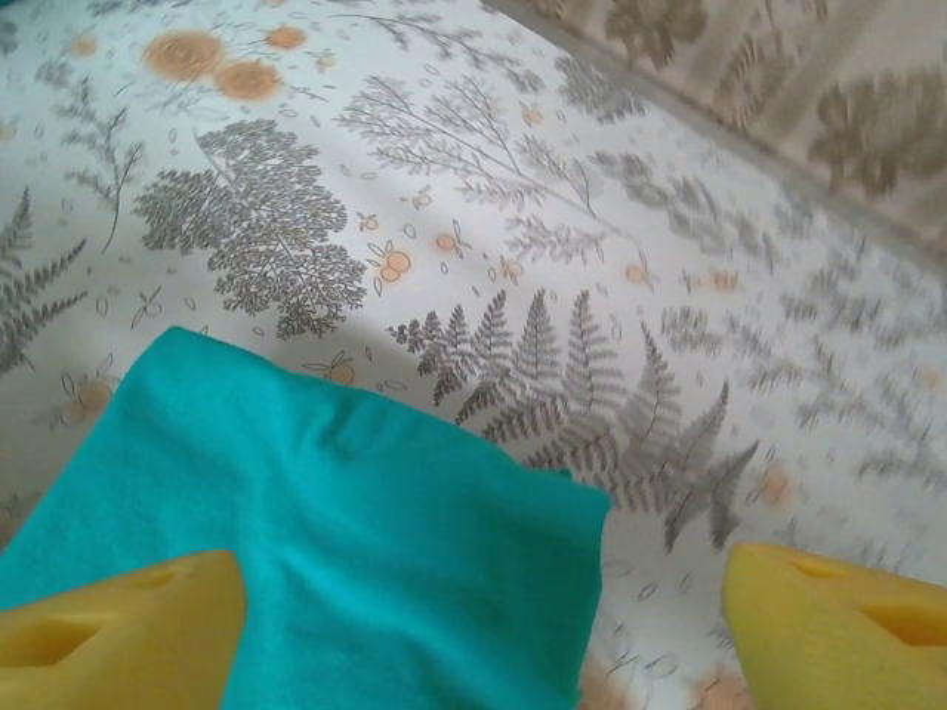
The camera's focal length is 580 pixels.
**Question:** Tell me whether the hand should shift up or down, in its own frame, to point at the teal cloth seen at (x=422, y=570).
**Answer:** down

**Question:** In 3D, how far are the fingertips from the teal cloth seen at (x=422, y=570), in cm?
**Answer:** 7.4 centimeters

